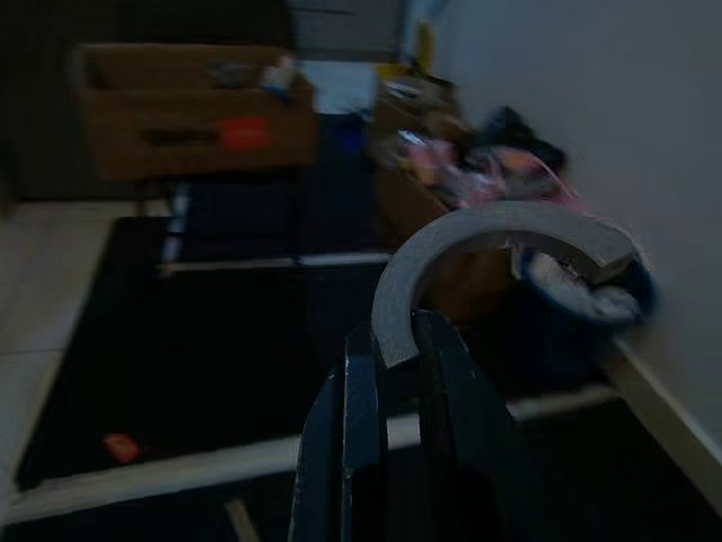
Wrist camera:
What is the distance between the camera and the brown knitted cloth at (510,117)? No brown knitted cloth in view, so I can't say.
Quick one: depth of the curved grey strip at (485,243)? Around 10.8 cm
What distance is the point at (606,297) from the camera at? Around 92.6 cm
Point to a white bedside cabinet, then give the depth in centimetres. I don't see a white bedside cabinet.
